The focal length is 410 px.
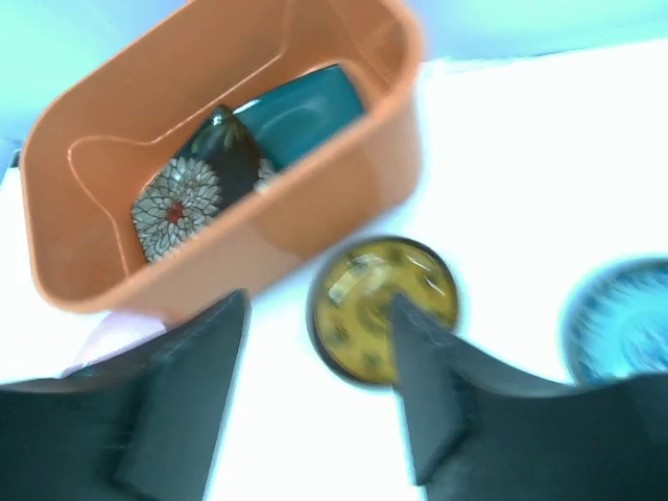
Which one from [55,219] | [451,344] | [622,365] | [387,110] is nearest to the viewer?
[451,344]

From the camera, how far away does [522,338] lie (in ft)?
1.180

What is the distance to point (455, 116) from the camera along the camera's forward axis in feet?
1.514

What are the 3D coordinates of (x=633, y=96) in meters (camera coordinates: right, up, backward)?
(0.299, 0.160, -0.404)

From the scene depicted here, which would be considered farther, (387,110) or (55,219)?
(55,219)

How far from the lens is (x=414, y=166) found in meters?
0.396

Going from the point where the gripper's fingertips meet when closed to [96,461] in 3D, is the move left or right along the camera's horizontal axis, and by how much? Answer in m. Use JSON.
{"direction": "left", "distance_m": 0.027}

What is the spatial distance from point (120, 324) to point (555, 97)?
1.864ft

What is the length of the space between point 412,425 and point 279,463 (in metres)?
0.340

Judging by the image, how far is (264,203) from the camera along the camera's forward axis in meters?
0.303

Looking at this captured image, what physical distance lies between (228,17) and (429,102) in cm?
24.4

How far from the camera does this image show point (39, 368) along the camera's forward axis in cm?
53.0

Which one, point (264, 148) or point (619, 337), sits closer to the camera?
point (619, 337)

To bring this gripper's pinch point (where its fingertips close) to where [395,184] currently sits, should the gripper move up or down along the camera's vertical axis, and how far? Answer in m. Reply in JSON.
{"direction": "up", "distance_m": 0.086}

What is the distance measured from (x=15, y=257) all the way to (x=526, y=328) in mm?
721

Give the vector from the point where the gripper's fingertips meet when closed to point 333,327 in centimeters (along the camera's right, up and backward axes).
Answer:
(0.5, -5.5, -26.4)

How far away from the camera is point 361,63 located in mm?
463

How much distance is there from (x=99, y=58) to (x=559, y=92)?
586 millimetres

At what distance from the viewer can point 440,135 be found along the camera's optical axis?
18.07 inches

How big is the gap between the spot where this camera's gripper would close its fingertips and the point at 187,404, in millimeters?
72

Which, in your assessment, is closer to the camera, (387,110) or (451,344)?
(451,344)

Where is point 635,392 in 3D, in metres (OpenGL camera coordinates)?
(0.025, -0.011, -0.033)

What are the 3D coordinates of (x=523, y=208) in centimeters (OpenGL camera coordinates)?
(18.6, 4.8, -40.0)

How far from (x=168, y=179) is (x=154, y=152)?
0.049 m

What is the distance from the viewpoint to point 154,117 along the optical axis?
19.37 inches

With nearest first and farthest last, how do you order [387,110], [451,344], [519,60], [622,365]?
[451,344] < [387,110] < [622,365] < [519,60]

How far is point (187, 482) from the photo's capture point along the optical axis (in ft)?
0.276
